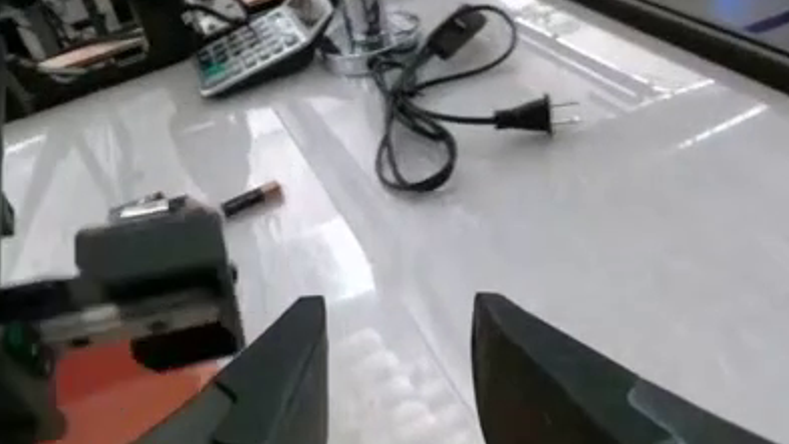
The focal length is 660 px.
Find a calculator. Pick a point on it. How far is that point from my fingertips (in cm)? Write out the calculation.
Where the fingertips would meet: pixel (406, 335), depth: about 10.9 cm
Calculator: pixel (261, 51), depth: about 60.9 cm
Ahead = object depth - fingertip depth = 60.9 - 10.9 = 50.0 cm
Right of the fingertips: about -8.6 cm
Down from the fingertips: about -17.8 cm
Straight-line distance = sqrt(ahead^2 + right^2 + down^2) = sqrt(50.0^2 + (-8.6)^2 + (-17.8)^2) = 53.8 cm
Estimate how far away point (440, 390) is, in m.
0.289
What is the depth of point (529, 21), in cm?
56.8
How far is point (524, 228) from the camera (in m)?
0.358
